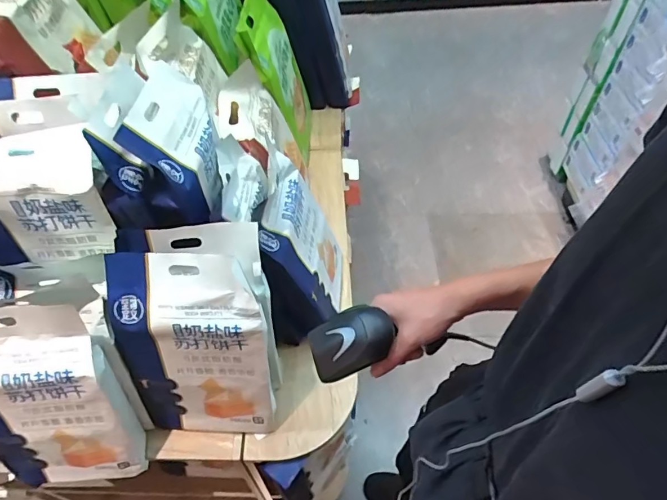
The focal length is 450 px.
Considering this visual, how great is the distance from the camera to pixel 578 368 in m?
0.271

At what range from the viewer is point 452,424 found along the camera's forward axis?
1.564 ft

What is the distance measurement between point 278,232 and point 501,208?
1.661 meters

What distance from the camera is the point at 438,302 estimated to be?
512 millimetres

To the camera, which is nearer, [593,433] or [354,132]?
[593,433]

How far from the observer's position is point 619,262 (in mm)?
265

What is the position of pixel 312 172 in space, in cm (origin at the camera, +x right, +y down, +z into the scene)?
(-5.7, -20.6, 119.0)

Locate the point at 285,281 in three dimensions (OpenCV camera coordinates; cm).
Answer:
(-8.1, 5.1, 73.5)

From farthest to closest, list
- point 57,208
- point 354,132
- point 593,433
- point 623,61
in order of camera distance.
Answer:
point 354,132 > point 623,61 > point 57,208 > point 593,433

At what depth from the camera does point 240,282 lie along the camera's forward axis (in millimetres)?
584

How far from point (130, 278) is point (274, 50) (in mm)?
726

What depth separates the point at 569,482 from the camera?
0.263 metres

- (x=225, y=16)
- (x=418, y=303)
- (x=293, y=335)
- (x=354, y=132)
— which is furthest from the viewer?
(x=354, y=132)

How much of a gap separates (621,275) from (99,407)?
2.064ft

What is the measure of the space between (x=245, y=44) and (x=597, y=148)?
1.516 metres

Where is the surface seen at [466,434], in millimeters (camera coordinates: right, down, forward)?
(126, 177, 443)

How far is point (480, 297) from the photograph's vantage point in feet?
1.646

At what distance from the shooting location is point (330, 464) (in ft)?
3.182

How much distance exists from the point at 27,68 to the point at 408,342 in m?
0.672

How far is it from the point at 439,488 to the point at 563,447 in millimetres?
227

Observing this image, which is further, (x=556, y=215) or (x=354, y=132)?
(x=354, y=132)

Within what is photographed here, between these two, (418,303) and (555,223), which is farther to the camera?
(555,223)

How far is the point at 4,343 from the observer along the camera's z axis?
55.7cm
